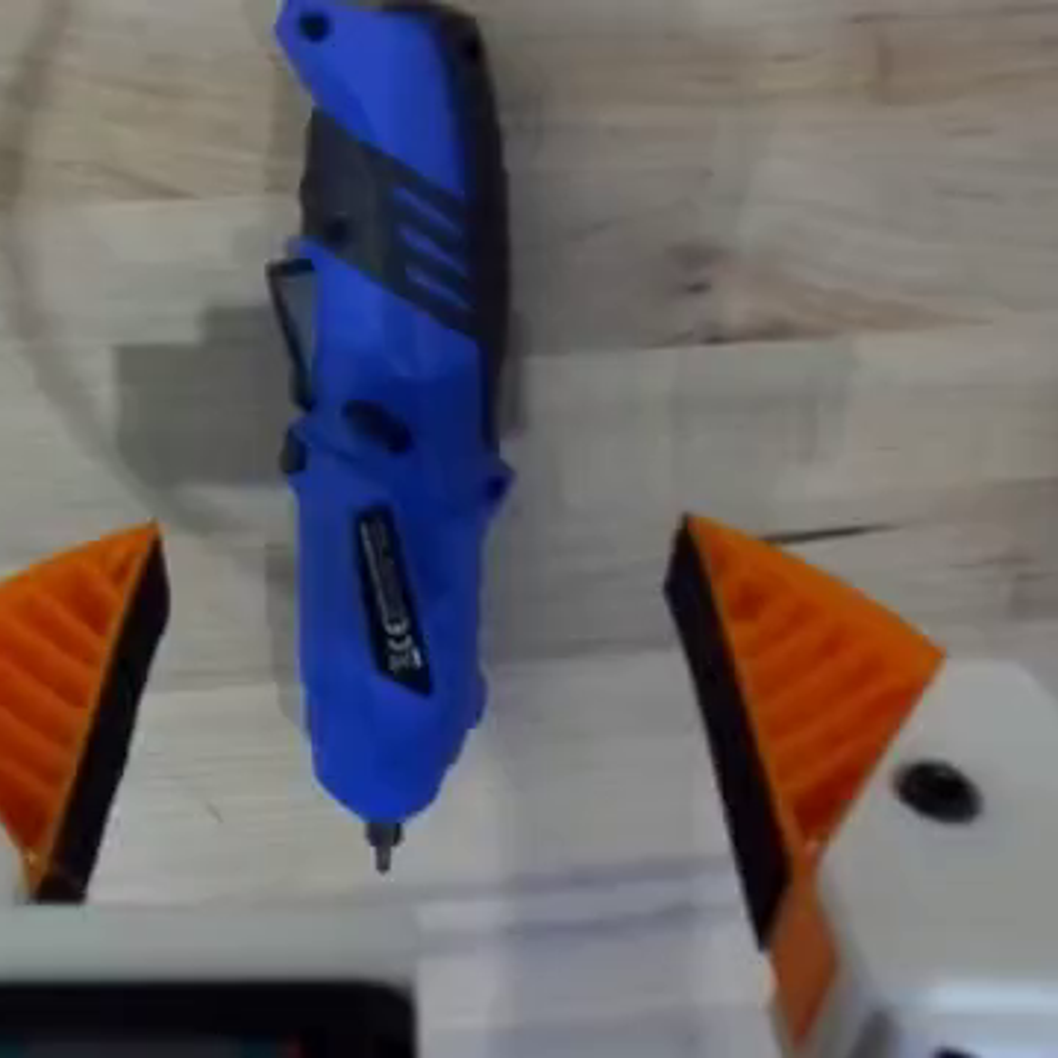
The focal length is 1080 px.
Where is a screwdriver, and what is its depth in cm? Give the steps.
Pixel: (389, 468)
Endpoints: (286, 434), (498, 434)
Size in pixels = 498 − 286 = 212 px
Actual size ≈ 5.0 cm
Distance from the camera = focal length × actual size ÷ size in pixels = 1080 × 5.0 ÷ 212 = 25.5 cm
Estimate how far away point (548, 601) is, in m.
0.31
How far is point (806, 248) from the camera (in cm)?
27.4
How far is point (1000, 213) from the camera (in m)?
0.27
